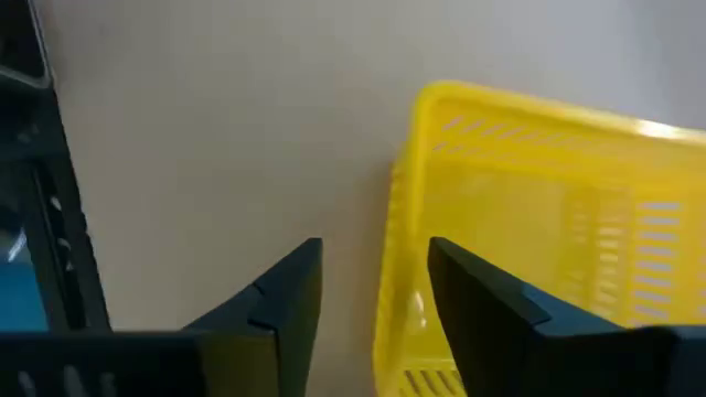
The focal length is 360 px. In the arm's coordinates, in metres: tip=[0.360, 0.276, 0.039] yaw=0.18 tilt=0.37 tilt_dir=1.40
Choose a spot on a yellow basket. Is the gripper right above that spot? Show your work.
Yellow basket: pixel (557, 185)
Spot straight below the gripper: (387, 261)
Error right in the image ≈ 0.092 m
Error up in the image ≈ 0.025 m
Image right, in the arm's axes = (cos(yaw), sin(yaw)) = (cos(0.18), sin(0.18)) = (0.984, 0.179)
Image up, in the arm's axes = (-sin(yaw), cos(yaw)) = (-0.179, 0.984)
Move = error right · image right + error up · image up = 0.092 · (0.984, 0.179) + 0.025 · (-0.179, 0.984) = (0.086, 0.041) m
New position = tip + move = (0.360, 0.276) + (0.086, 0.041) = (0.446, 0.317) m
Length of the move = √(0.086² + 0.041²) = 0.095 m
Lined up (within 0.02 m)? 0.095 ≥ 0.02, so no
